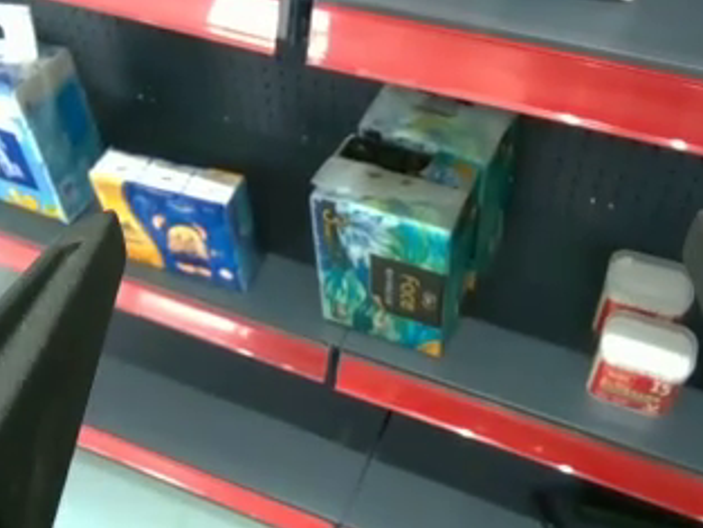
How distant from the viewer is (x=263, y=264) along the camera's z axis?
0.81 metres

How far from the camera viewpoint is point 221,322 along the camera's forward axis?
76.3 centimetres

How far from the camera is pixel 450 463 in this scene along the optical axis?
1023 mm

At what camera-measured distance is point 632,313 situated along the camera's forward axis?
0.69 meters

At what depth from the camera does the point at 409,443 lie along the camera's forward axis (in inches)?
40.95

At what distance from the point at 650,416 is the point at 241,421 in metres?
0.57

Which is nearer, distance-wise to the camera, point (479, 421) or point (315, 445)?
point (479, 421)

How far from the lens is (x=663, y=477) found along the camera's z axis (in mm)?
664

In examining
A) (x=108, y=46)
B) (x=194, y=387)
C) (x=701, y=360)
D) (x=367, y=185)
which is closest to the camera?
(x=367, y=185)

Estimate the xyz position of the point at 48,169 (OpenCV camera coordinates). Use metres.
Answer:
(-0.319, -0.099, 0.784)

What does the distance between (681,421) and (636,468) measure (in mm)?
67

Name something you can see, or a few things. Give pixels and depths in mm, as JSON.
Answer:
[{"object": "small jar", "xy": [641, 335], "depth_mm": 664}, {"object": "teal box", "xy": [409, 219], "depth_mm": 611}]

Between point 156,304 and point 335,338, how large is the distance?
19.6 centimetres

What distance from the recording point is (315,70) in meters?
0.82

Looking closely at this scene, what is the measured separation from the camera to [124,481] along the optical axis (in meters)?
1.14

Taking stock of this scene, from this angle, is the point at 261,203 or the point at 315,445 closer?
the point at 261,203

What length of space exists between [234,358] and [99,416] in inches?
8.14

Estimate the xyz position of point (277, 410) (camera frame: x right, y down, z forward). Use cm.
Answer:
(-10.6, 20.9, 106.3)
